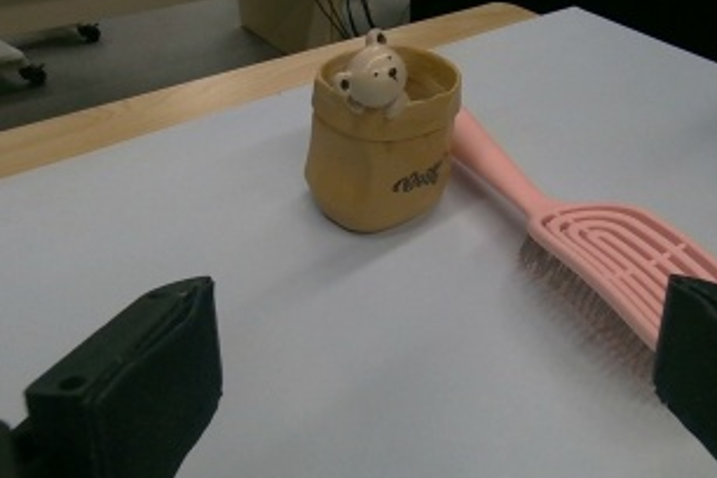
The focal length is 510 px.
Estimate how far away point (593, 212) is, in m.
0.273
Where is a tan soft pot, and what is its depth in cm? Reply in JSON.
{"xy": [378, 158], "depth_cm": 25.4}
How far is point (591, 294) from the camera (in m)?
0.248
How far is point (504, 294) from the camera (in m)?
0.267
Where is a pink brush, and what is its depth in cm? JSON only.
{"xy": [610, 240], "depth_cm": 25.2}
